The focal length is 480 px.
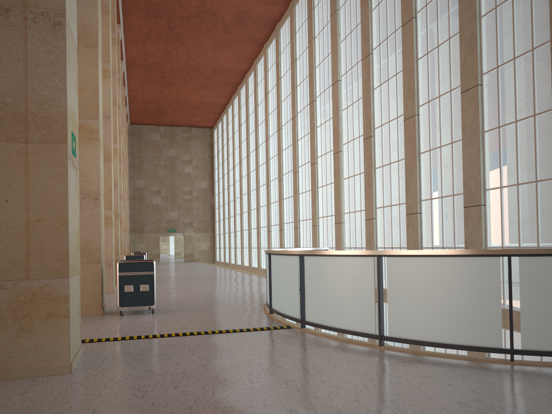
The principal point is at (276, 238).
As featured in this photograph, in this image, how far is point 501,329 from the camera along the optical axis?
749 centimetres

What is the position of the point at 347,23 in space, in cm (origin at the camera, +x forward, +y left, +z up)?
(2267, -339, 1021)

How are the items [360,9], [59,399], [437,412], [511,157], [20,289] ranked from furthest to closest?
[360,9]
[511,157]
[20,289]
[59,399]
[437,412]

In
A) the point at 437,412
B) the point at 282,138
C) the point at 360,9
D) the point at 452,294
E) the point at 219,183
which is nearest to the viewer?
the point at 437,412

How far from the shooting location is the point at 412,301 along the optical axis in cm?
830

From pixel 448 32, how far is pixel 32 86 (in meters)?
13.1

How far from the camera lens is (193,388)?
6.38 meters

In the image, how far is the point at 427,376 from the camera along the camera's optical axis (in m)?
6.75

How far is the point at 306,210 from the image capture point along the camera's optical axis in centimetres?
2850

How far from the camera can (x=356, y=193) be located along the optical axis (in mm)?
22050

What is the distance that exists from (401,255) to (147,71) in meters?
39.0

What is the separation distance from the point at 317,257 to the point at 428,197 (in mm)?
7993

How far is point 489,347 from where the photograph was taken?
755cm

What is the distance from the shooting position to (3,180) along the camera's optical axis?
7125 millimetres

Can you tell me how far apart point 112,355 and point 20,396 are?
2305mm

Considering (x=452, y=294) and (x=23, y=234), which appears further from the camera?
(x=452, y=294)

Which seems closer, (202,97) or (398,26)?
(398,26)

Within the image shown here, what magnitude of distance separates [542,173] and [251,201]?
31.7 metres

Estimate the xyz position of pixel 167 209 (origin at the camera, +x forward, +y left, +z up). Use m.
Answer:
(60.50, 13.78, 3.59)

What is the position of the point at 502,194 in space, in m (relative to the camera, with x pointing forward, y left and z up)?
(13.20, -6.27, 1.22)

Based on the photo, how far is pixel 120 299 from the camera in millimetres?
13373

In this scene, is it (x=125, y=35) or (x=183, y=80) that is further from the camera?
(x=183, y=80)

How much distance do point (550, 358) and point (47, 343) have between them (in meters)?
11.3
